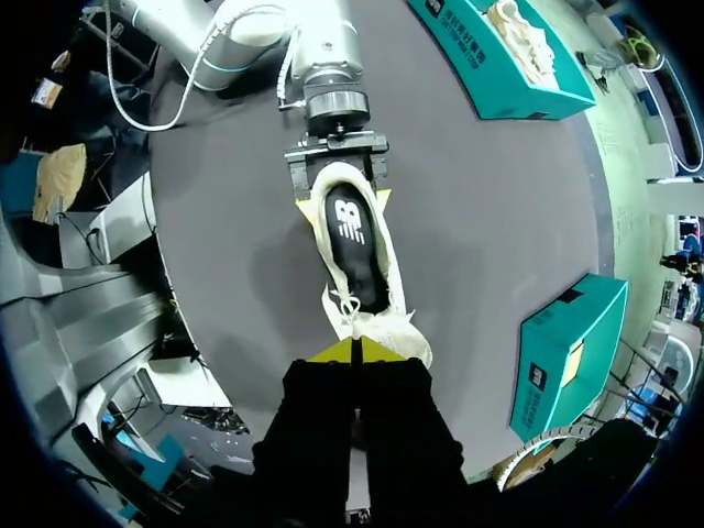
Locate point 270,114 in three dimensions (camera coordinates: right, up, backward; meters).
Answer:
(-0.139, 0.221, -0.308)

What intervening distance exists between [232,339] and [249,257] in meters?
0.149

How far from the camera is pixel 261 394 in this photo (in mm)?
354

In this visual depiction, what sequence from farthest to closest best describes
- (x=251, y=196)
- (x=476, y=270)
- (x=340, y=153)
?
(x=476, y=270)
(x=251, y=196)
(x=340, y=153)

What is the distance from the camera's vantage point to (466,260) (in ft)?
1.157

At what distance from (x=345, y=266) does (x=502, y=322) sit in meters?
0.322

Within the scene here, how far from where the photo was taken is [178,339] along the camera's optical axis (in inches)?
26.45

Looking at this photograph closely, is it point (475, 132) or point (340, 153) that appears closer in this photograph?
point (340, 153)

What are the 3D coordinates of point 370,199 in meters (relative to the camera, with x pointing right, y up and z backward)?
(0.014, 0.057, -0.246)

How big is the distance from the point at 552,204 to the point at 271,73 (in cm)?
60.4

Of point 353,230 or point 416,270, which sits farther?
point 416,270

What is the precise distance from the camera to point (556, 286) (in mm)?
374

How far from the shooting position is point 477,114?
0.329m

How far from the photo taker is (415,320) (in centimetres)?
35.7

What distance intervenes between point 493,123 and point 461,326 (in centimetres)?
37.8

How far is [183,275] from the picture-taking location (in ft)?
1.060

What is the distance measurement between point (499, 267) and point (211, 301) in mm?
502

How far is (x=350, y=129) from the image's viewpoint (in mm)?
253

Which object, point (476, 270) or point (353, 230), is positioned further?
point (476, 270)

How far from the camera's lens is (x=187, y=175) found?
1.006ft

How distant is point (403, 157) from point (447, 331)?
0.294m

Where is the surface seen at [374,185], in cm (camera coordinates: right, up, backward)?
(2.3, 8.8, -29.6)

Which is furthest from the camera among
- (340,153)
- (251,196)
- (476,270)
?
(476,270)
